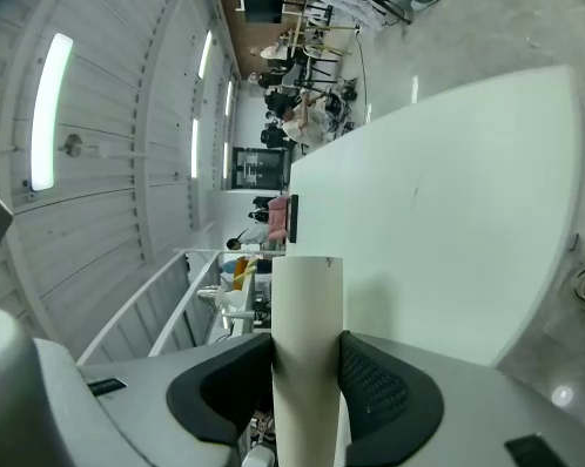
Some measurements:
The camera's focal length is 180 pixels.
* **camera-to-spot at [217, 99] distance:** 14.0 feet
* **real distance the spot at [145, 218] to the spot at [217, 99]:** 13.6 feet
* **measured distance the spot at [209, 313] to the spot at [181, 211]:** 9.7 feet
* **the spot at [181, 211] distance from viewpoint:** 11.9 feet
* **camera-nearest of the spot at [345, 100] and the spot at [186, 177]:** the spot at [345, 100]
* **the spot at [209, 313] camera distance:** 5.0 feet
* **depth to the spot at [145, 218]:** 7.2 feet
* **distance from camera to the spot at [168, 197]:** 10.0 feet
